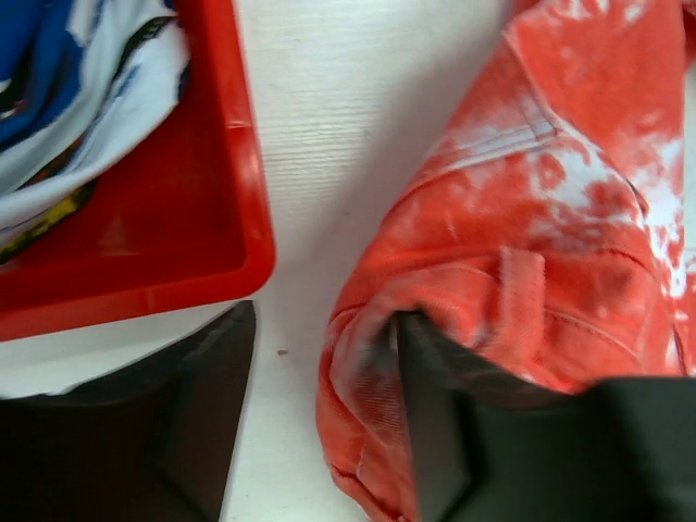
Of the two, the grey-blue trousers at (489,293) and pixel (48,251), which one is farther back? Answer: No grey-blue trousers in this image.
